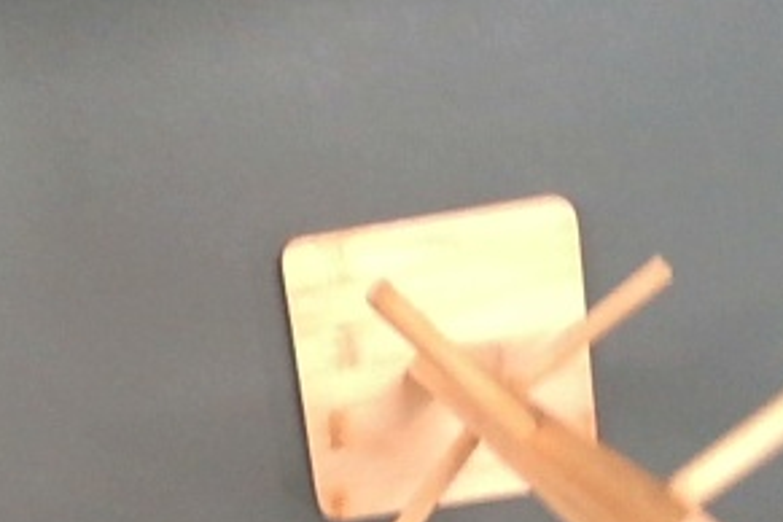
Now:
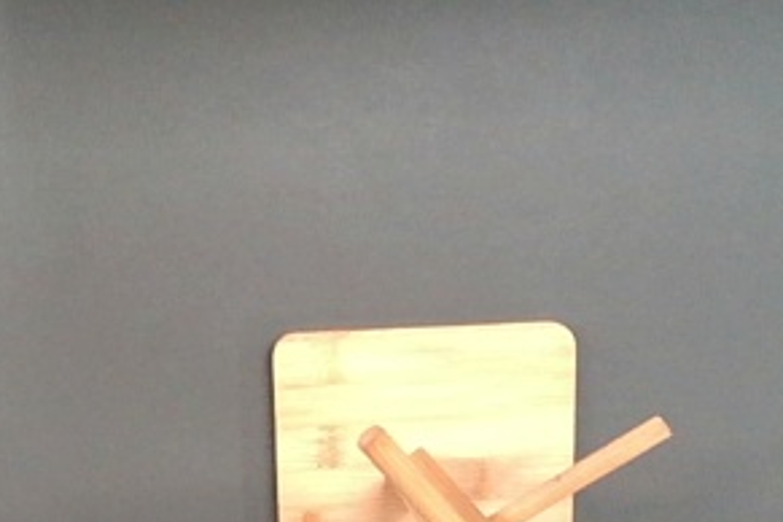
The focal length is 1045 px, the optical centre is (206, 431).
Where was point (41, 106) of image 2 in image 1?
[29, 46]
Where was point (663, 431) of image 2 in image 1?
[664, 272]
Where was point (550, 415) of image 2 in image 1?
[559, 289]
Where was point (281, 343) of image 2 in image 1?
[288, 249]
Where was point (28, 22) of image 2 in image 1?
out of view
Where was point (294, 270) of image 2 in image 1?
[293, 177]
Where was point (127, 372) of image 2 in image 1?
[143, 297]
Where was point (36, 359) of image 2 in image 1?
[53, 294]
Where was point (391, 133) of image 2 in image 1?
[372, 30]
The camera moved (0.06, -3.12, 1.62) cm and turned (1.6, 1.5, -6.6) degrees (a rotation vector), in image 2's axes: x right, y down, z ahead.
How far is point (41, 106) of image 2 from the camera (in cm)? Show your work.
Match in image 1: (29, 46)
Lens distortion: small
Without the rotation = (29, 46) rotated by (-1.6, -1.5, 6.6) degrees = (46, 58)
Parallax in y = 58 - 106 = -48 px
Pixels from centre = 58 - 431 = -373 px
Depth = (focal length · move down - pixels from centre · move ahead) / parallax = (1045 · (-3.12) - (-373) · 1.62) / (-48) = (-3260.4 - (-604.26)) / (-48) = -2656.14 / (-48) = 55.3 cm
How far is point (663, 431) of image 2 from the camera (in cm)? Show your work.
Match in image 1: (664, 272)
Lens distortion: small
Without the rotation = (664, 272) rotated by (-1.6, -1.5, 6.6) degrees = (644, 355)
Parallax in y = 355 - 431 = -76 px
Pixels from centre = 355 - 431 = -76 px
Depth = (focal length · move down - pixels from centre · move ahead) / parallax = (1045 · (-3.12) - (-76) · 1.62) / (-76) = (-3260.4 - (-123.12)) / (-76) = -3137.28 / (-76) = 41.3 cm
